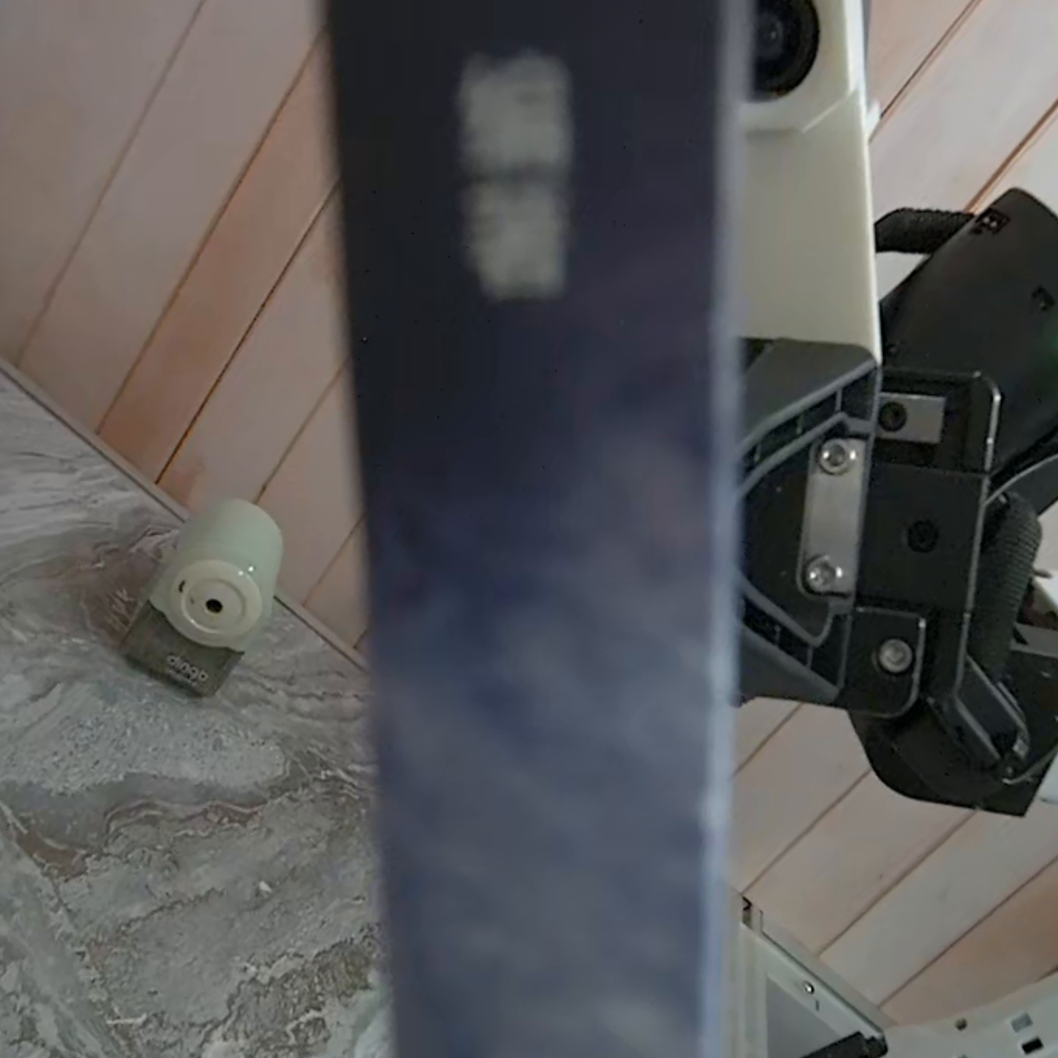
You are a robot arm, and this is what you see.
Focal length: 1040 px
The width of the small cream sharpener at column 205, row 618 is 60 millimeters.
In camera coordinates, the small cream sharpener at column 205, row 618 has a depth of 538 millimeters.
